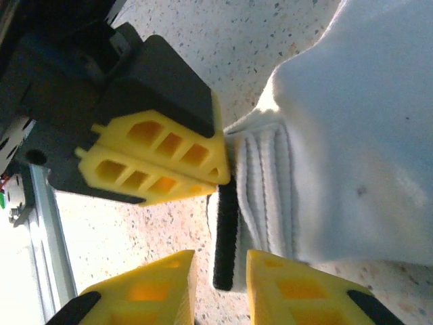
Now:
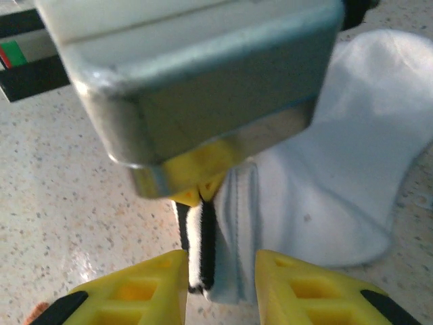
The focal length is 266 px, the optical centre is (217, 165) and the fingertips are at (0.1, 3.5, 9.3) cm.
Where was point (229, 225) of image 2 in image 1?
[253, 210]
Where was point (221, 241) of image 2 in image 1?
[245, 231]
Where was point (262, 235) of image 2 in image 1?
[299, 219]
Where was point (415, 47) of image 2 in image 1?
out of view
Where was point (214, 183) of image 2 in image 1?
[222, 166]
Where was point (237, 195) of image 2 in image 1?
[262, 170]
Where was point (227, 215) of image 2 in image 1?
[250, 200]
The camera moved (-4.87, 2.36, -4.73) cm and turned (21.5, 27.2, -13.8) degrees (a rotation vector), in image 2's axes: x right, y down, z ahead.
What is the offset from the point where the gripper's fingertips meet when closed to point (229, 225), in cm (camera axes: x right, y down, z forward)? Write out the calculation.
Match in image 1: (253, 210)
Lens distortion: small
With the camera's turn undone = (253, 210) rotated by (-21.5, -27.2, 13.8) degrees = (88, 326)
Shift in x = 88 - 229 = -141 px
Pixels from centre = 88 - 217 = -129 px
Depth = (focal length · move right - pixels from centre · move ahead) / shift = (266 · (-4.87) - (-129) · (-4.73)) / (-141) = (-1295.42 - 610.17) / (-141) = -1905.59 / (-141) = 13.5 cm
Right of the camera = (x - centre x) · depth / focal length = (229 - 217) · 13.5 / 266 = 0.6 cm
Down from the camera = (y - centre y) · depth / focal length = (225 - 165) · 13.5 / 266 = 3.0 cm
Offset = (right, down, depth) - fingertips = (0.6, 3.0, 13.5) - (0.1, 3.5, 9.3) = (0.5, -0.5, 4.2) cm
Would the fingertips close on that exact spot? no
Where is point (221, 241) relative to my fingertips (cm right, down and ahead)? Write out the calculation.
Match in image 1: (245, 231)
Lens distortion: small
With the camera's turn undone = (245, 231) rotated by (-21.5, -27.2, 13.8) degrees = (68, 357)
Shift in x = 68 - 221 = -153 px
Pixels from centre = 68 - 217 = -149 px
Depth = (focal length · move right - pixels from centre · move ahead) / shift = (266 · (-4.87) - (-149) · (-4.73)) / (-153) = (-1295.42 - 704.77) / (-153) = -2000.19 / (-153) = 13.1 cm
Right of the camera = (x - centre x) · depth / focal length = (221 - 217) · 13.1 / 266 = 0.2 cm
Down from the camera = (y - centre y) · depth / focal length = (241 - 165) · 13.1 / 266 = 3.7 cm
Offset = (right, down, depth) - fingertips = (0.2, 3.7, 13.1) - (0.1, 3.5, 9.3) = (0.1, 0.2, 3.8) cm
Would the fingertips close on that exact spot? no
